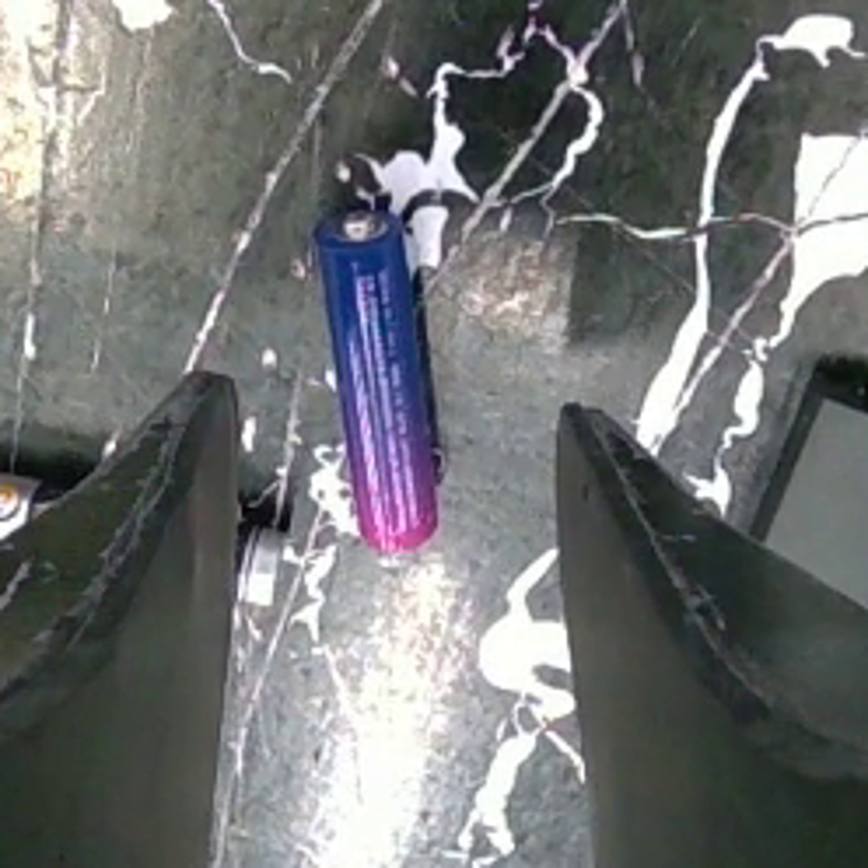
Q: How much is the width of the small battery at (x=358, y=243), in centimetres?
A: roughly 1.1 cm
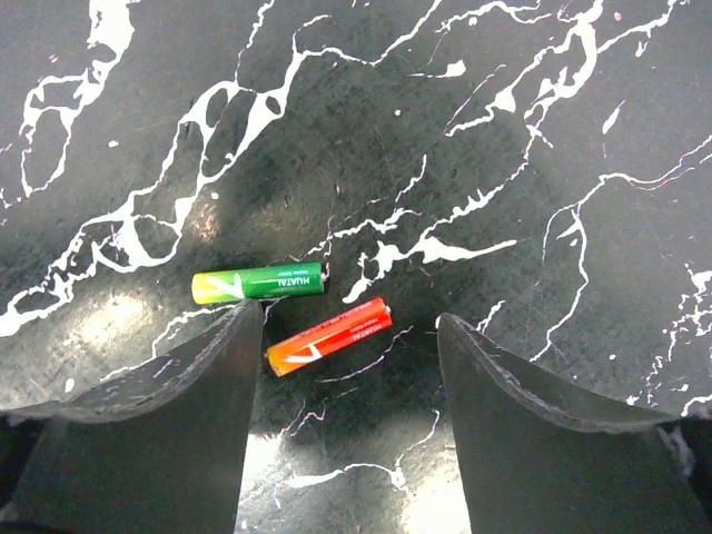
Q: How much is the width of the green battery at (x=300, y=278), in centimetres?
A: roughly 1.0 cm
